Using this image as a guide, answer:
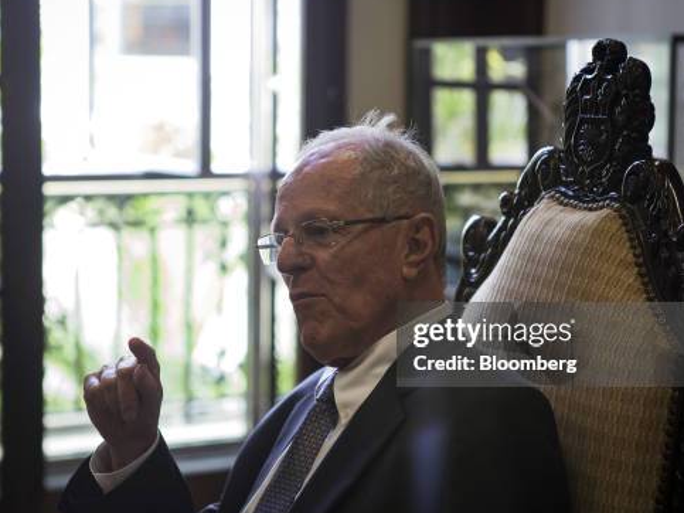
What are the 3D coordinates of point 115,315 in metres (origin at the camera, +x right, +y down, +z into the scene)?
(-0.86, 0.22, 4.73)

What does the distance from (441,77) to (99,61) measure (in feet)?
4.73

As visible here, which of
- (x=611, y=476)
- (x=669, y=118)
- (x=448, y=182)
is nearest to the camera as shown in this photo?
(x=611, y=476)

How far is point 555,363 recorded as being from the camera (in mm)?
1392

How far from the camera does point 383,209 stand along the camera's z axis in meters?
1.48

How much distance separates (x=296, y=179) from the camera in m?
1.51

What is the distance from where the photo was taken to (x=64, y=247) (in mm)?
4614

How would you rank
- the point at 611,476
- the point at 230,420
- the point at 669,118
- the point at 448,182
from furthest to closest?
the point at 230,420 > the point at 448,182 > the point at 669,118 > the point at 611,476

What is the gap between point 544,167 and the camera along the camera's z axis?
5.28ft

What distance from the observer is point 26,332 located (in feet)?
10.3

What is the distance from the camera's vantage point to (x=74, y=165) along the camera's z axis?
446cm

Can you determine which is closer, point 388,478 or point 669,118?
point 388,478

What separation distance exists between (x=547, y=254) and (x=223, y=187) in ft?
11.0

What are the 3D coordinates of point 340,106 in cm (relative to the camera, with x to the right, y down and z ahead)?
(0, -48, 399)

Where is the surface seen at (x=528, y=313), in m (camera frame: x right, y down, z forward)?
(0.22, 0.07, 1.44)

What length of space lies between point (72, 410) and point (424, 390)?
135 inches

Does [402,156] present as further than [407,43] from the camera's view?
No

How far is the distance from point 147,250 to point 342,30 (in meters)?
1.31

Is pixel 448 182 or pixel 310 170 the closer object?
pixel 310 170

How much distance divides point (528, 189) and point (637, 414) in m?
0.43

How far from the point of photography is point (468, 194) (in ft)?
12.3

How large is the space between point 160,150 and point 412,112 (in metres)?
1.06

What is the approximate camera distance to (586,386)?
4.40ft
